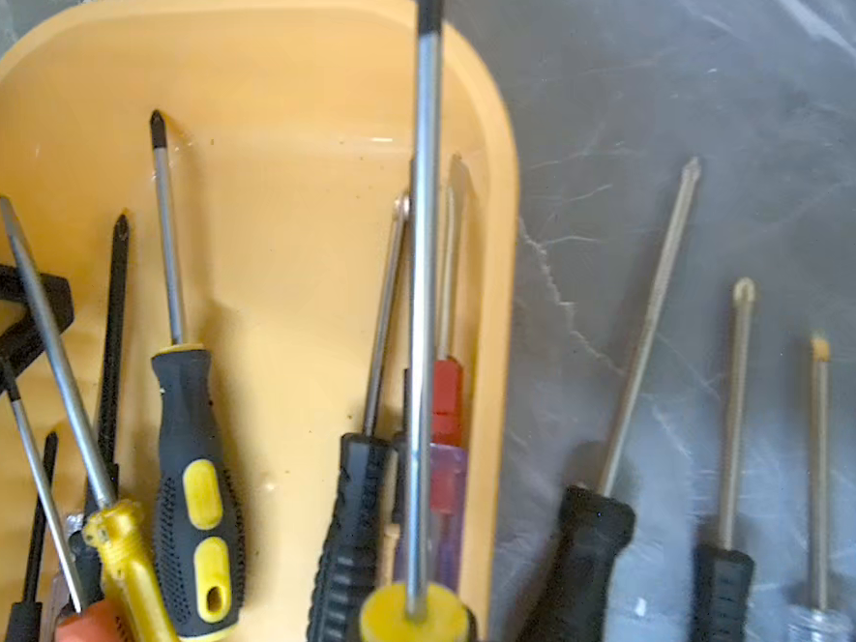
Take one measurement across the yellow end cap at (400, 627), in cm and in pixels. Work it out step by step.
Actual size ≈ 1.4 cm
Edges: (359, 626), (469, 629)
Apparent size = √((469 − 359)² + (629 − 626)²) = 110 px
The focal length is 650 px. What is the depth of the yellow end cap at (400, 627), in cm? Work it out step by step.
Depth = focal length × actual size ÷ apparent size = 650 × 1.4 ÷ 110 = 8.3 cm
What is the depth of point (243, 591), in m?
0.201
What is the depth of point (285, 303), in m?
0.224
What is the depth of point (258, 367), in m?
0.223
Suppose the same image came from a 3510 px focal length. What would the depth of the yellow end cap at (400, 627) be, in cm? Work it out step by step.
Depth = focal length × actual size ÷ apparent size = 3510 × 1.4 ÷ 110 = 44.7 cm
